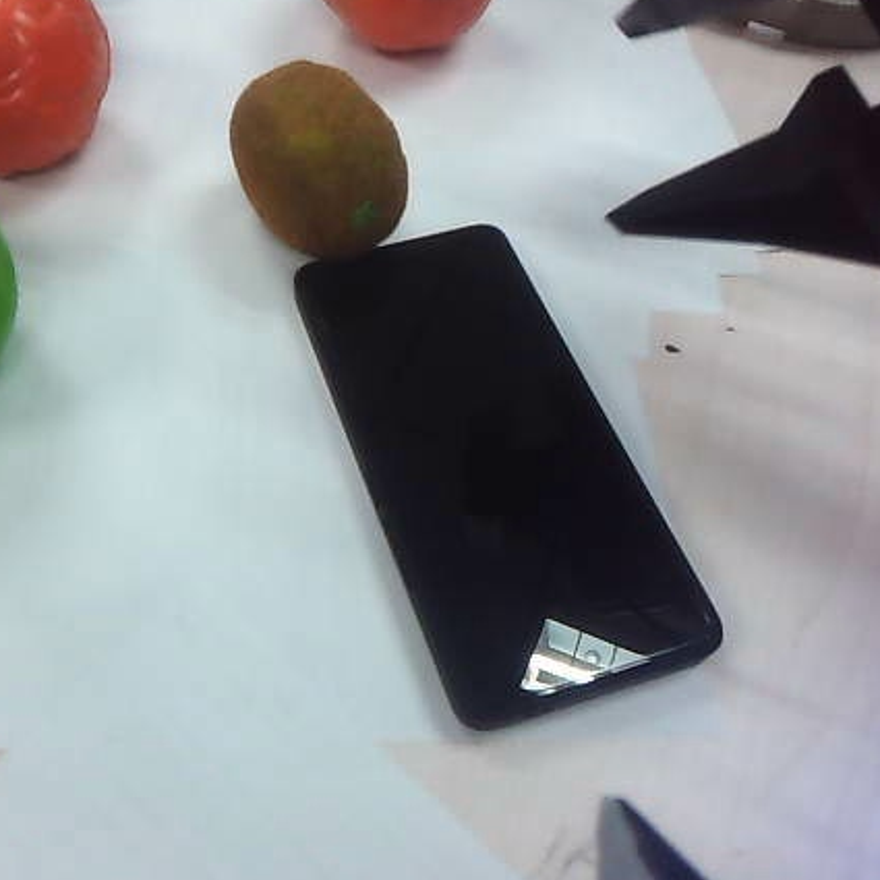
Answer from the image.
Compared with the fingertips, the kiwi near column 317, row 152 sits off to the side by 0.005 m right.
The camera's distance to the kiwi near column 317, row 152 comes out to 0.295 m.
